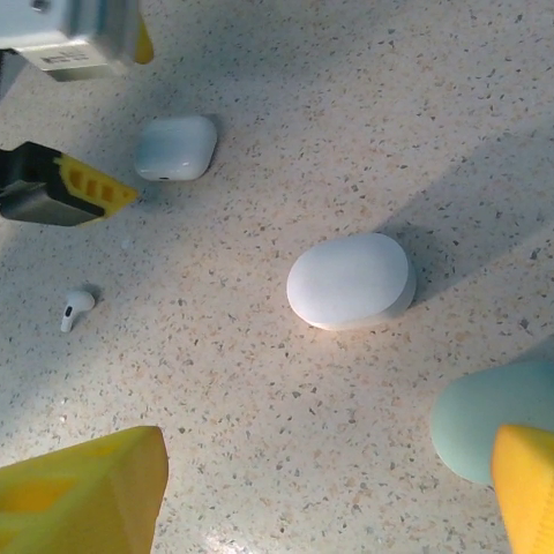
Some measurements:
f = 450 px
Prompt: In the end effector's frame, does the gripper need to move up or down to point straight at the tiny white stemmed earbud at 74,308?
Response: Down.

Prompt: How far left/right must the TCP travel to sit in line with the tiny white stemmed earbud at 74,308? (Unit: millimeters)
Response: Left by 162 millimeters.

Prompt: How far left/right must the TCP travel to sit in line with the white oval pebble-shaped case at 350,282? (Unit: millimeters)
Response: Right by 11 millimeters.

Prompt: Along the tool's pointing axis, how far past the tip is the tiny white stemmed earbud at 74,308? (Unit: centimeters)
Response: 18 centimeters.

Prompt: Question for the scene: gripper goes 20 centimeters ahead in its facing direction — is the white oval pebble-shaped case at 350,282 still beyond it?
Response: No.

